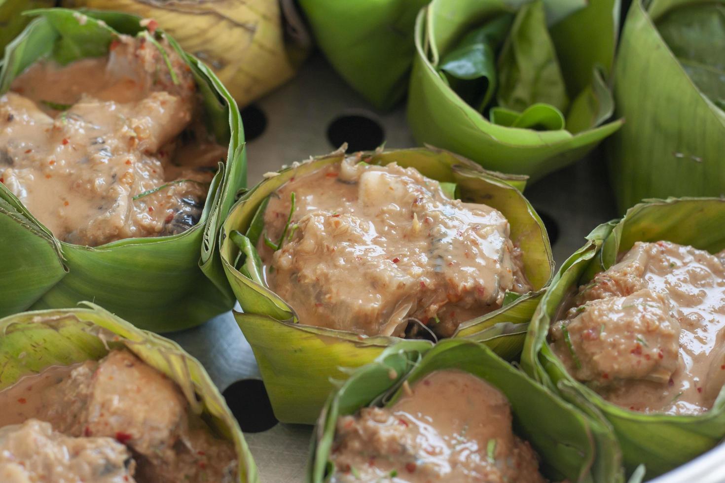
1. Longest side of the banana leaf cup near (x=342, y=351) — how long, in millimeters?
95mm
